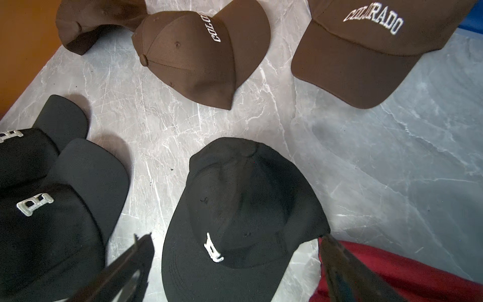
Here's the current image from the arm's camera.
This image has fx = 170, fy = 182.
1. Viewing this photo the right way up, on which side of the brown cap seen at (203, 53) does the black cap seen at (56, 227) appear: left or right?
left
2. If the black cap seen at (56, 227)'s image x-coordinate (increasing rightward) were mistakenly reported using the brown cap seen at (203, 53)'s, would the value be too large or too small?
too large
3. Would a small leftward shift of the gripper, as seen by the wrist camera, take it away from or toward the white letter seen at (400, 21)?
away from
